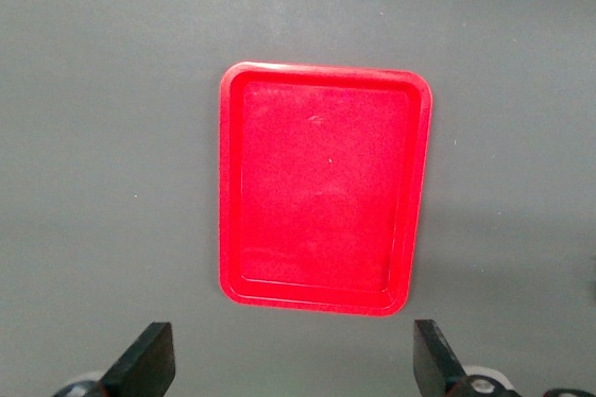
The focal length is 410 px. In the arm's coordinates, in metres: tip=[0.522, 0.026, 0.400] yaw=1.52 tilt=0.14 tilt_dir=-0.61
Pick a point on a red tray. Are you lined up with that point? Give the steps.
Red tray: at (323, 151)
Going straight down, the gripper lands at: (336, 175)
Offset right in the picture ~ -0.017 m
Offset up in the picture ~ 0.033 m
Picture right, in the arm's axes = (cos(yaw), sin(yaw)) = (cos(1.52), sin(1.52)) = (0.051, 0.999)
Picture up, in the arm's axes = (-sin(yaw), cos(yaw)) = (-0.999, 0.051)
Move = offset right * picture right + offset up * picture up = -0.017 * (0.051, 0.999) + 0.033 * (-0.999, 0.051) = (-0.034, -0.015) m
Target = tip + move = (0.522, 0.026) + (-0.034, -0.015) = (0.488, 0.011) m
Length of the move = sqrt((-0.034)**2 + (-0.015)**2) = 0.037 m
Lined up (within 0.02 m)? 0.037 >= 0.02, so no
